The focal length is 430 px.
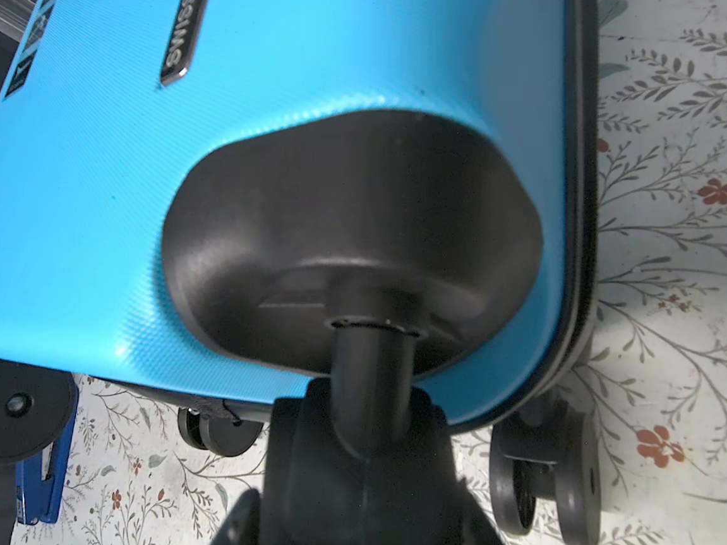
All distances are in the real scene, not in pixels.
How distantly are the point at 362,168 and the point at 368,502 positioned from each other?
5.2 centimetres

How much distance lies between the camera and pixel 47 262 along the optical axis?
0.429 feet

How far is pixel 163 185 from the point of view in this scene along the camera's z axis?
103 millimetres

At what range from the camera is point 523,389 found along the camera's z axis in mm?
115

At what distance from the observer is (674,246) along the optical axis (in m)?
0.228

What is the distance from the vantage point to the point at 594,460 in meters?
0.211

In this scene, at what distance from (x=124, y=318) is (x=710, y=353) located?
9.96 inches

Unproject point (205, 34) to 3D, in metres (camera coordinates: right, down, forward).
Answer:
(-0.042, -0.059, 0.113)

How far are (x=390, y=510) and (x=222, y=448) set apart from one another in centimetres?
31.9

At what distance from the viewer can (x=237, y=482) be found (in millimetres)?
365

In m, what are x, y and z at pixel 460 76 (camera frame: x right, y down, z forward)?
(0.017, -0.033, 0.076)

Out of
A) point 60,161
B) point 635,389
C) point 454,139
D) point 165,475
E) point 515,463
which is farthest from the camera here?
point 165,475

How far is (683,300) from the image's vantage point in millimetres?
220

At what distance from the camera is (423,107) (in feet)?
0.236

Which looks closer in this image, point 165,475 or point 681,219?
point 681,219

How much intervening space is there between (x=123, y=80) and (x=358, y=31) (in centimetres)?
9.5

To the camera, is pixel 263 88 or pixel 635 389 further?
pixel 635 389

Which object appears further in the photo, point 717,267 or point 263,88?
point 717,267

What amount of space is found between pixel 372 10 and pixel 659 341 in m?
0.223

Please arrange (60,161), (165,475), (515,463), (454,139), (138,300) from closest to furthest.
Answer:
1. (454,139)
2. (138,300)
3. (60,161)
4. (515,463)
5. (165,475)

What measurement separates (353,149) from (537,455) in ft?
0.570

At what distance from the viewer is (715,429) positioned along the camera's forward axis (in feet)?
0.661

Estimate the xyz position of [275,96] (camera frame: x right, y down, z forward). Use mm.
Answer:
(-18, -33, 86)
